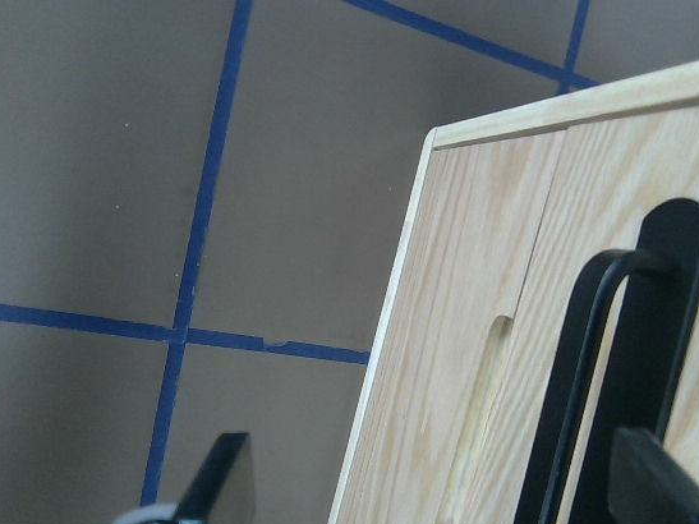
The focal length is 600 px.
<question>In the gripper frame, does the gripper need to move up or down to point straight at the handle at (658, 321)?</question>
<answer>up</answer>
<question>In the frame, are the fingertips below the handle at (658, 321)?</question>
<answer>yes</answer>
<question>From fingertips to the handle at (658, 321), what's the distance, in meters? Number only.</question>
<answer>0.087</answer>
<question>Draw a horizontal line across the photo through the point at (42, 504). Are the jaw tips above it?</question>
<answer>yes</answer>
